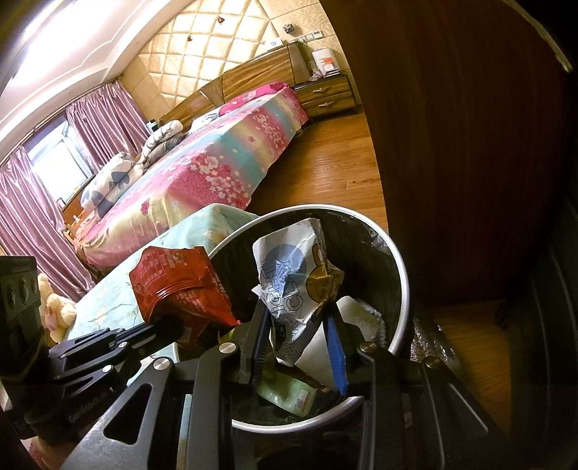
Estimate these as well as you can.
how far away is the crumpled white printed wrapper @ [293, 282] from the camera in this shot
Roughly 110 mm.

Compared to point [179, 263], how much farther from the lens is point [335, 102]?
Just about 1566 mm.

How far off is point [284, 110] from the crumpled white printed wrapper @ [293, 282]?
roughly 1764 mm

Need the camera-distance difference: point [284, 110] minus point [383, 184].
Estimated 1205 mm.

What's the camera depth reading for point [359, 143]?
About 1334 mm.

Check if point [451, 186] is closer to camera than point [131, 233].
yes

Give me the direct distance from point [335, 102] to point [179, 263].
Estimated: 2107 mm.

